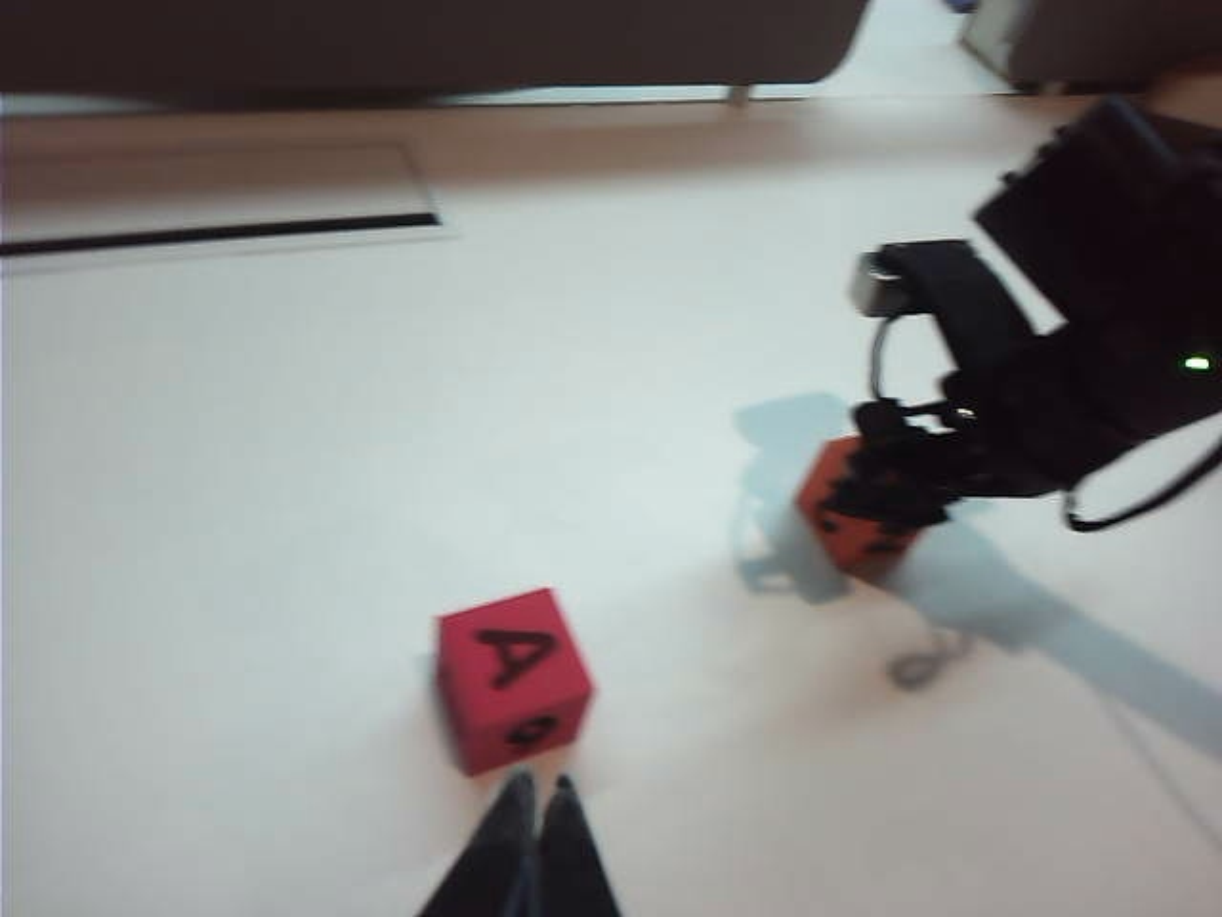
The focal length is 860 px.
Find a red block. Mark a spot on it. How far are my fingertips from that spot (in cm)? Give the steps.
Where the fingertips would meet: at (542, 808), depth ≈ 9.5 cm
Red block: at (510, 669), depth ≈ 34.6 cm
Ahead = object depth − fingertip depth = 34.6 − 9.5 = 25.1 cm
Right of the fingertips ≈ -3.7 cm
Down from the fingertips ≈ 4.5 cm
Distance = √(ahead² + right² + down²) = √(25.1² + (-3.7)² + 4.5²) = 25.8 cm
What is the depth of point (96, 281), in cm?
49.8
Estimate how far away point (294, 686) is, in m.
0.376
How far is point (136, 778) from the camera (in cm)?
34.1
